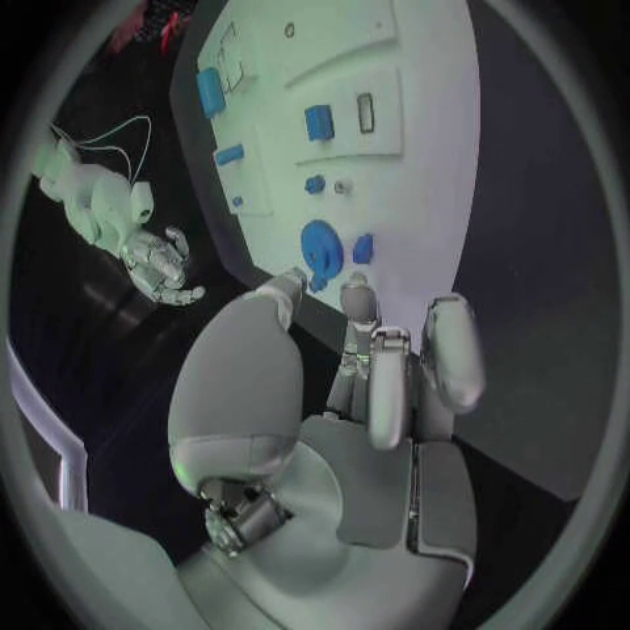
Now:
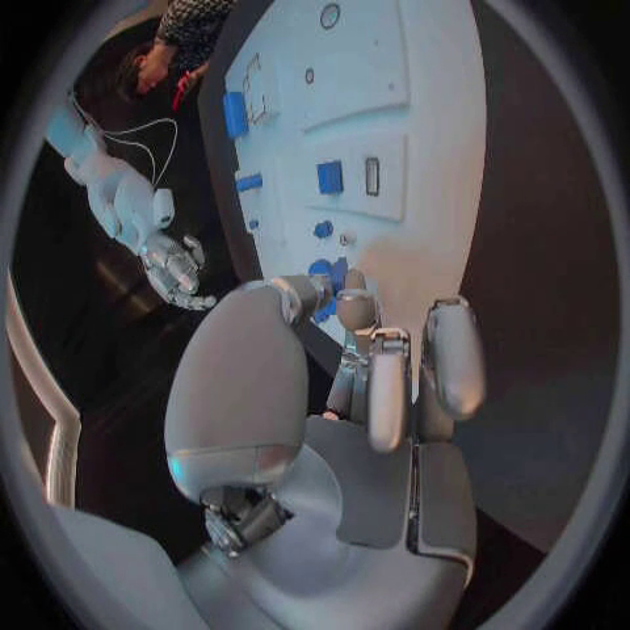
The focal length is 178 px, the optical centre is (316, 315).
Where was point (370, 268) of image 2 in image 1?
[370, 215]
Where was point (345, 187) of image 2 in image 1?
[336, 131]
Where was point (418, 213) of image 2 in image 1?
[417, 145]
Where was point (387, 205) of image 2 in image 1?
[384, 140]
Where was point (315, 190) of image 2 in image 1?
[304, 142]
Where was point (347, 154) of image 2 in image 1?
[336, 96]
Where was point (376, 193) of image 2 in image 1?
[371, 130]
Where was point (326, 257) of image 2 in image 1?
[319, 217]
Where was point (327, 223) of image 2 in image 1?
[319, 178]
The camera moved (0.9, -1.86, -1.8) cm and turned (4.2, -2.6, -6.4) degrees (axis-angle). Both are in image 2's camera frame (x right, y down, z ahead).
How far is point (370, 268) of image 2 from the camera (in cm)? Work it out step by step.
Same point in image 1: (370, 215)
Lens distortion: too large to triangulate
Depth: about 16.8 cm
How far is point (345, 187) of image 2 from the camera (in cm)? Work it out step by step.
Same point in image 1: (336, 131)
Lens distortion: too large to triangulate
Depth: about 13.9 cm
